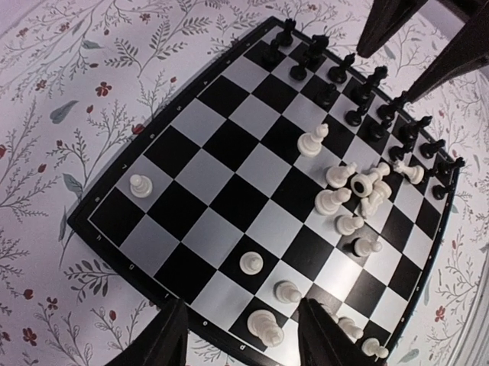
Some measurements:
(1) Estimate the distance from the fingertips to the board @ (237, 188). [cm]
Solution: Roughly 10 centimetres
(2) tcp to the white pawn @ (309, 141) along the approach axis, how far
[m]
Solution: Roughly 0.13 metres
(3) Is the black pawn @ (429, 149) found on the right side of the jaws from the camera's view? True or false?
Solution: True
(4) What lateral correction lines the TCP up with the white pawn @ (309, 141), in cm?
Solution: Right by 5 centimetres
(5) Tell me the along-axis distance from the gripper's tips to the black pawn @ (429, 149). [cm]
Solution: Roughly 15 centimetres
